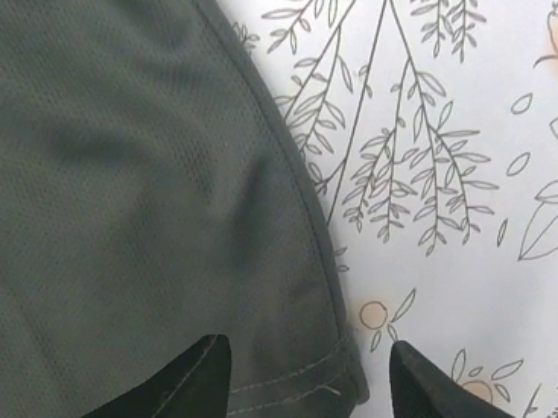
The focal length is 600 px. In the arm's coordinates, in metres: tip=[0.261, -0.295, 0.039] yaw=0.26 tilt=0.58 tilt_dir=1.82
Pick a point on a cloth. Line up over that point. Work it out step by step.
Cloth: at (73, 190)
Where the gripper would land: (305, 318)
Offset right in the image ≈ -0.063 m
Offset up in the image ≈ 0.036 m
Image right, in the arm's axes = (cos(yaw), sin(yaw)) = (cos(0.26), sin(0.26)) = (0.966, 0.257)
Image up, in the arm's axes = (-sin(yaw), cos(yaw)) = (-0.257, 0.966)
Move = offset right * image right + offset up * image up = -0.063 * (0.966, 0.257) + 0.036 * (-0.257, 0.966) = (-0.070, 0.019) m
Goal = tip + move = (0.261, -0.295) + (-0.070, 0.019) = (0.191, -0.276) m
Length of the move = sqrt((-0.070)^2 + 0.019^2) = 0.073 m
Lined up before the move (within 0.02 m)? 0.073 >= 0.02, so no
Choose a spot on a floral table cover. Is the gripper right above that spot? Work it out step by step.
Floral table cover: at (543, 107)
Where the gripper would land: (305, 318)
Offset right in the image ≈ 0.062 m
Offset up in the image ≈ 0.059 m
Image right, in the arm's axes = (cos(yaw), sin(yaw)) = (cos(0.26), sin(0.26)) = (0.966, 0.257)
Image up, in the arm's axes = (-sin(yaw), cos(yaw)) = (-0.257, 0.966)
Move = offset right * image right + offset up * image up = 0.062 * (0.966, 0.257) + 0.059 * (-0.257, 0.966) = (0.045, 0.073) m
Goal = tip + move = (0.261, -0.295) + (0.045, 0.073) = (0.306, -0.222) m
Length of the move = sqrt(0.045^2 + 0.073^2) = 0.086 m
Lined up (within 0.02 m)? 0.086 >= 0.02, so no
